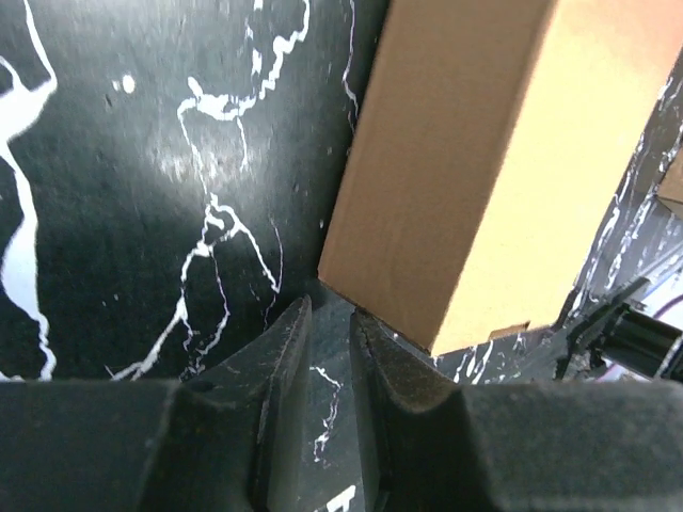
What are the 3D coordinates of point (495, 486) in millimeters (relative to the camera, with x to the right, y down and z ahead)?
(11, 16, 29)

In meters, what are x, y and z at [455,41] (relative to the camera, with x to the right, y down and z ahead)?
(0.030, -0.054, 0.104)

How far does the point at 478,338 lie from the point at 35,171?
0.402ft

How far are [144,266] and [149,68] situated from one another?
4.7cm

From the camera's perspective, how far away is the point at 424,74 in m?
0.110

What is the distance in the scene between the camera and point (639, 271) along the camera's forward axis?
48.8 centimetres

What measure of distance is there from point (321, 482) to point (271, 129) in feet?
0.577

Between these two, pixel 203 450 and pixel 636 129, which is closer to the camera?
pixel 203 450

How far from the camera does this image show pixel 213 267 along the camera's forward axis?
0.397 ft

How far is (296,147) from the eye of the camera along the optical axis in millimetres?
123

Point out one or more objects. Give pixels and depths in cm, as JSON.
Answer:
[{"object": "paper box", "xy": [448, 160], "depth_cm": 10.7}]

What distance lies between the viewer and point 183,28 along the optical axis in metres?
0.092

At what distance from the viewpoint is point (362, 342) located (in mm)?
105

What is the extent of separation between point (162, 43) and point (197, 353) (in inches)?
3.38

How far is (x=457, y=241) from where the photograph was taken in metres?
0.108

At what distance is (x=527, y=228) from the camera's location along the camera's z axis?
12.1 cm

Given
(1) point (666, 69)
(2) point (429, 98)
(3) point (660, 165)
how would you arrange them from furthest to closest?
(3) point (660, 165) > (1) point (666, 69) > (2) point (429, 98)
